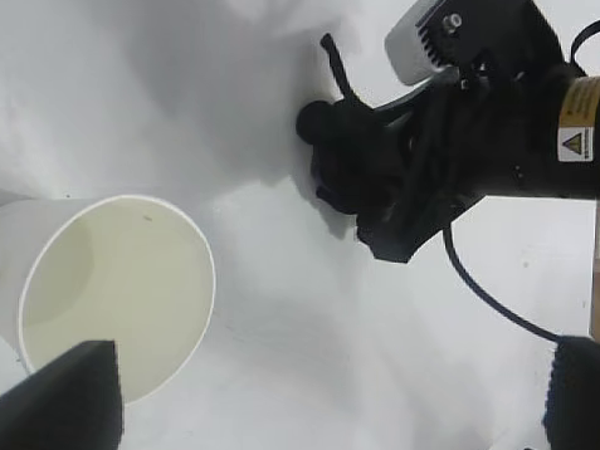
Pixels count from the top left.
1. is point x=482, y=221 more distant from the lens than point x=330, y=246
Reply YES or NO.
YES.
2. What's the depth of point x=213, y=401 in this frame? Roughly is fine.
35 cm or so.
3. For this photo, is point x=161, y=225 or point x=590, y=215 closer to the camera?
Pretty sure it's point x=161, y=225.
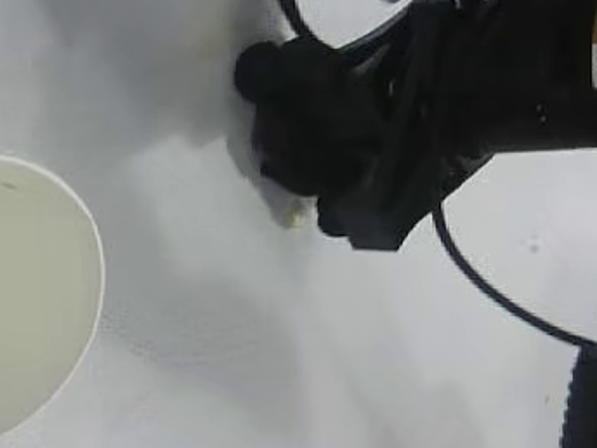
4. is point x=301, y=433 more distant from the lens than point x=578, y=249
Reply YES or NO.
NO.
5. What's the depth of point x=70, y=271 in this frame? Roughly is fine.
24 cm or so.
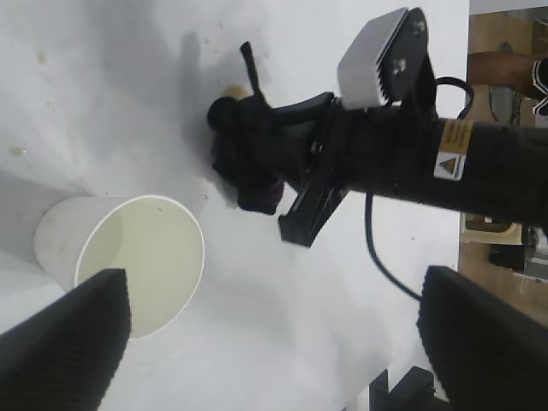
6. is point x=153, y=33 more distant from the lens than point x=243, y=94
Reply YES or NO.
NO.
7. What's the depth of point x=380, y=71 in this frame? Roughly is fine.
21 cm or so.
